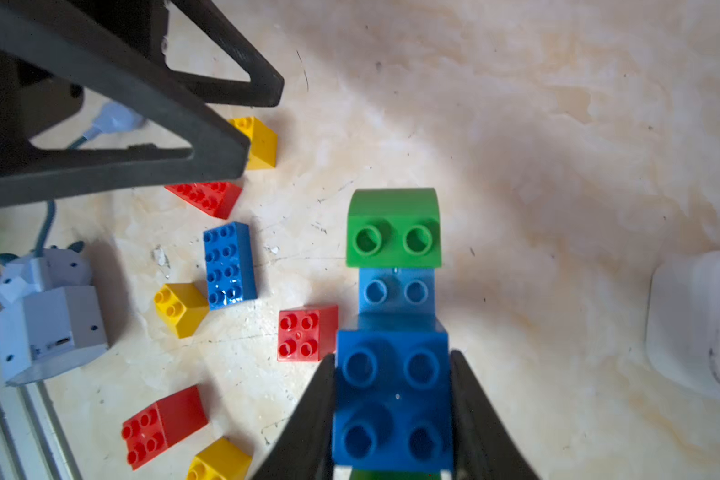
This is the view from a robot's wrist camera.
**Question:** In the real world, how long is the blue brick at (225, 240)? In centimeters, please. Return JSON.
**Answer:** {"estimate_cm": 6.3}

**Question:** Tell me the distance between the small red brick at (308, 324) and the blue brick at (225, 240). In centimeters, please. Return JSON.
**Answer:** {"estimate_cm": 10.8}

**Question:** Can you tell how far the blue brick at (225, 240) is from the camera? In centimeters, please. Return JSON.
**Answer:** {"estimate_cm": 26.5}

